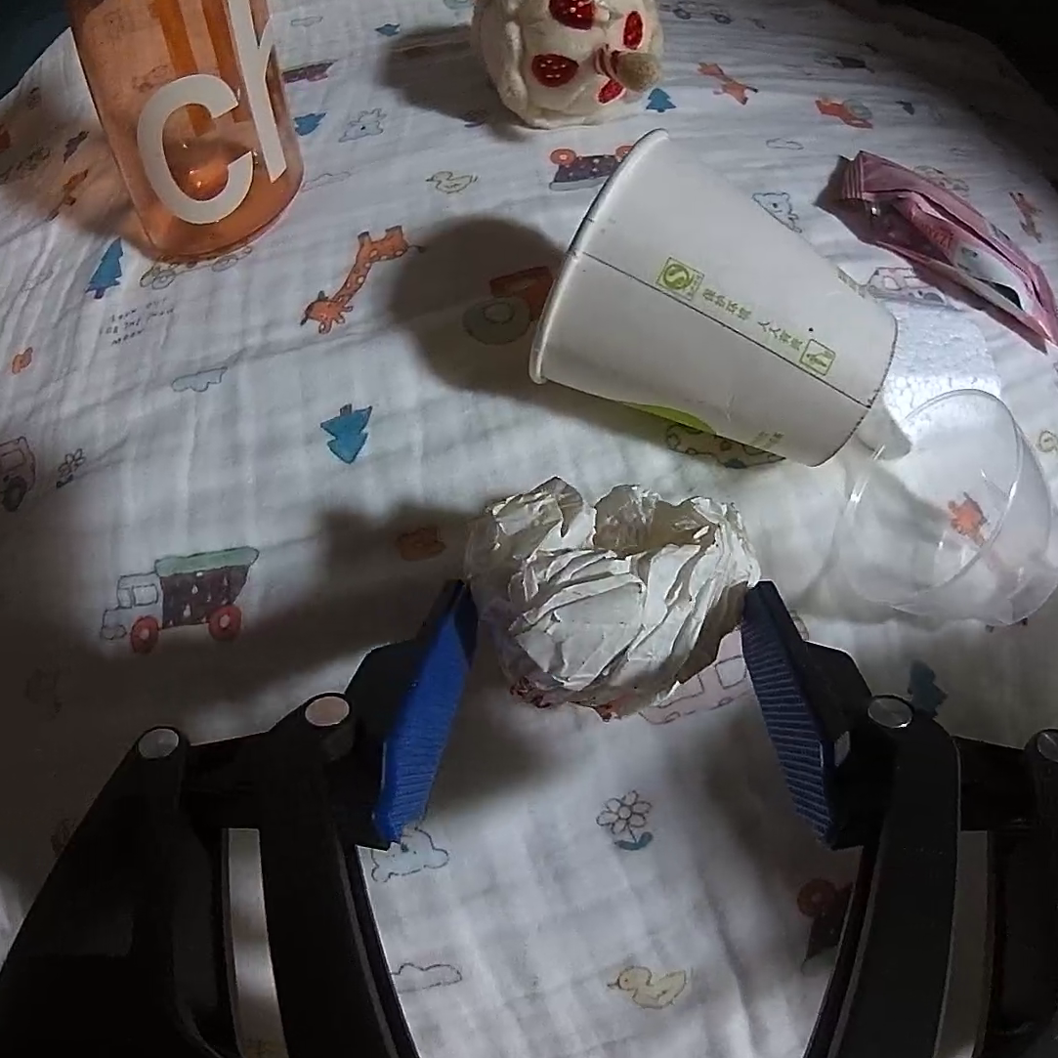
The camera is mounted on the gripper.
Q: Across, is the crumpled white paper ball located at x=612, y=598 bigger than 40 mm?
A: Yes.
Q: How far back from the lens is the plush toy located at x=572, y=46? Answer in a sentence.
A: The plush toy located at x=572, y=46 lies at roughly 20.2 cm from the camera.
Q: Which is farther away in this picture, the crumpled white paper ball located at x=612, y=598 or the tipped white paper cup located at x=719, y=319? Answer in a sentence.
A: In this photo, of the crumpled white paper ball located at x=612, y=598 and the tipped white paper cup located at x=719, y=319, the more distant one is the tipped white paper cup.
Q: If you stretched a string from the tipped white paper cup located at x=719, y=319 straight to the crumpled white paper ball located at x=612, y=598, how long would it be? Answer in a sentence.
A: Measured point to point, the tipped white paper cup located at x=719, y=319 and the crumpled white paper ball located at x=612, y=598 are 7.2 cm apart.
